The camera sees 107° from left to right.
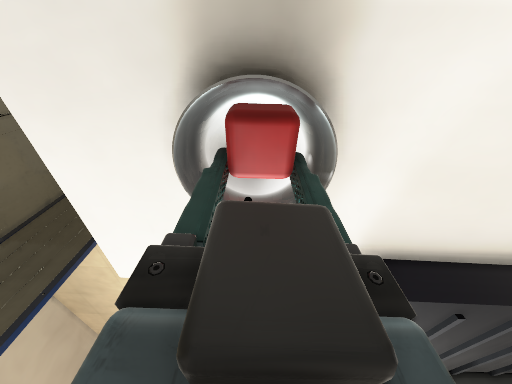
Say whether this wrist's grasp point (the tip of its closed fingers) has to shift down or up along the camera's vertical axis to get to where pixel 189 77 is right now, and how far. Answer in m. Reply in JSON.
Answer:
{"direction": "up", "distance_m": 0.075}

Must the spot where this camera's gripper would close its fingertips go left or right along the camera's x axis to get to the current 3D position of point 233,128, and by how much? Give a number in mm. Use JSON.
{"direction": "left", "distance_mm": 18}

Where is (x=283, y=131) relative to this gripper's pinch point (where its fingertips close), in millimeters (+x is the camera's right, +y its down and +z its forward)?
(14, -9, -46)

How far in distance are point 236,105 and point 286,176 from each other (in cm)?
6.1

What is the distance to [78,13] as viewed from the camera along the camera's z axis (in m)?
0.148

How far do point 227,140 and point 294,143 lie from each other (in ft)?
0.148

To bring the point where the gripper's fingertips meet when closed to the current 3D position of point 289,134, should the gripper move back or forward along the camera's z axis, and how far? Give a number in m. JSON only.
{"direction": "back", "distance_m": 0.045}

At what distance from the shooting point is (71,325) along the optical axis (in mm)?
2465

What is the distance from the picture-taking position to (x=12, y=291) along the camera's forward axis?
0.536m

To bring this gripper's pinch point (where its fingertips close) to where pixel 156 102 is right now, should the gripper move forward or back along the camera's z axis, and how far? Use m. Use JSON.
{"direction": "forward", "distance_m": 0.019}

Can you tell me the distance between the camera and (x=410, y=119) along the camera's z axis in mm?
191

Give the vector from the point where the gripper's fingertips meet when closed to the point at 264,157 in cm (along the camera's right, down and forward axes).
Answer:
(0.2, 0.5, -3.5)

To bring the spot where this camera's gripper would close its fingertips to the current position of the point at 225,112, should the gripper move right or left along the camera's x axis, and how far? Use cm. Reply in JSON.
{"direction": "left", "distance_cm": 3.2}

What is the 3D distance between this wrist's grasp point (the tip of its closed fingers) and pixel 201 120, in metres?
0.065

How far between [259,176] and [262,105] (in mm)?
49

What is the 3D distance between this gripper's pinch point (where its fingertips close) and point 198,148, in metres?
0.070

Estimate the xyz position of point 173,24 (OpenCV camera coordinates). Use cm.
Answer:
(-6.6, -13.4, 15.1)

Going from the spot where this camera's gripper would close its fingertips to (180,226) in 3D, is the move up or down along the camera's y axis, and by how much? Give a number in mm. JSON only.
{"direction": "down", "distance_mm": 45}

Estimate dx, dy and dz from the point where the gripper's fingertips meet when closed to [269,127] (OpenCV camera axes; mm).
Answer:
(5, -11, -47)

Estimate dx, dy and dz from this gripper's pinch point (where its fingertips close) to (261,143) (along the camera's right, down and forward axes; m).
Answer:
(0.000, -0.003, -0.041)
